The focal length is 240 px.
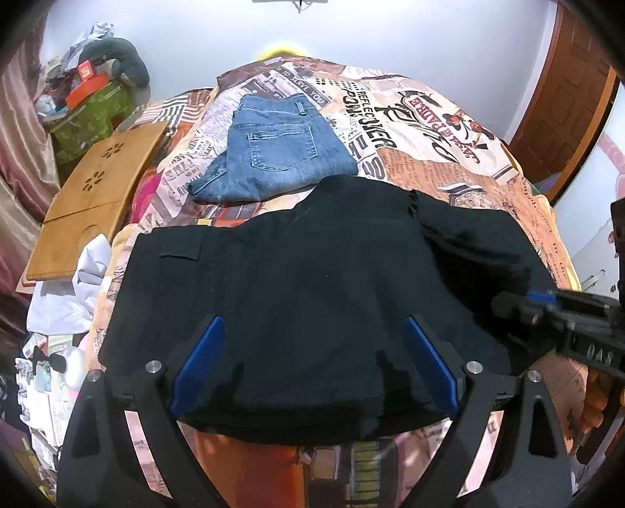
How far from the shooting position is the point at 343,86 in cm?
52.6

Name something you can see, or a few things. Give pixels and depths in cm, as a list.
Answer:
- black pants [312,281]: 19.2 cm
- printed bedspread [429,129]: 42.3 cm

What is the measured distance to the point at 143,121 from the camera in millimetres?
605

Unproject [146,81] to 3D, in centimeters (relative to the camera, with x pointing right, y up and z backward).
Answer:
(-103.8, 105.4, -92.4)

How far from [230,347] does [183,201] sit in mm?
230

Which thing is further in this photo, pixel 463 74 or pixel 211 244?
pixel 463 74

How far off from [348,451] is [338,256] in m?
0.150

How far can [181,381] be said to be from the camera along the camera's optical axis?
62mm

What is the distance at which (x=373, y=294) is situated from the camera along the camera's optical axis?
0.178m

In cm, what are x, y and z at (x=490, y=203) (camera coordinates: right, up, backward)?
(28.7, 7.8, -30.7)

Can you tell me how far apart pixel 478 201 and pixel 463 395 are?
1.196 ft

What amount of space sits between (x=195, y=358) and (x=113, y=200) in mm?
489

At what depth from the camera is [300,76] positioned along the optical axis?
0.517 meters

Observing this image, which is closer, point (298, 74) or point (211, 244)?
point (211, 244)

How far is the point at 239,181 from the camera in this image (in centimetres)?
32.9

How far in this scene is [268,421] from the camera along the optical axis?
12.8cm

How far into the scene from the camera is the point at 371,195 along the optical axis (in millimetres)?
246

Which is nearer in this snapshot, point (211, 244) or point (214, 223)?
point (211, 244)
